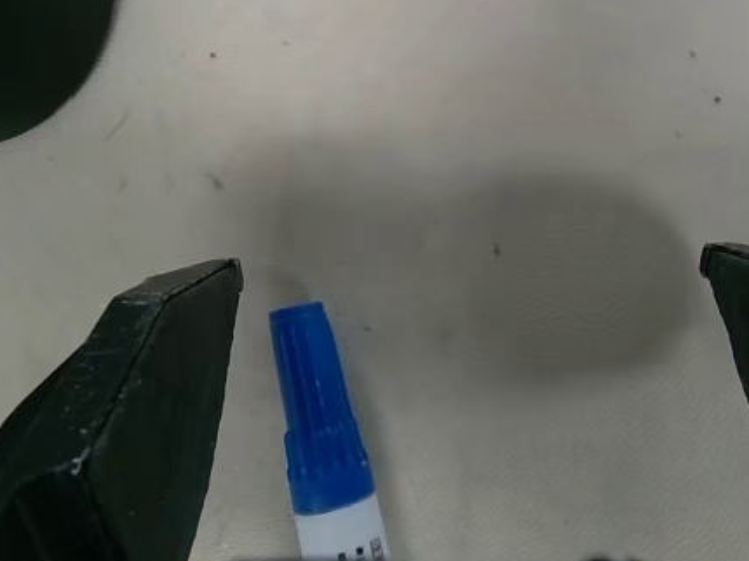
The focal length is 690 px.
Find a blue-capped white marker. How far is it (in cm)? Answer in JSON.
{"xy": [321, 427], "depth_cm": 10.5}
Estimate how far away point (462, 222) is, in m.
0.119
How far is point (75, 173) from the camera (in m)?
0.136
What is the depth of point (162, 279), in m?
0.090
